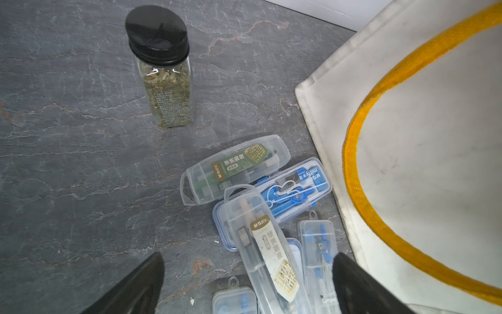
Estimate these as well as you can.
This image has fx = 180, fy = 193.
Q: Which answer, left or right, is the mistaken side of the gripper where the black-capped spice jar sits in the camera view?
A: right
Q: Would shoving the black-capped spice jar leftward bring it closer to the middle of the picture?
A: no
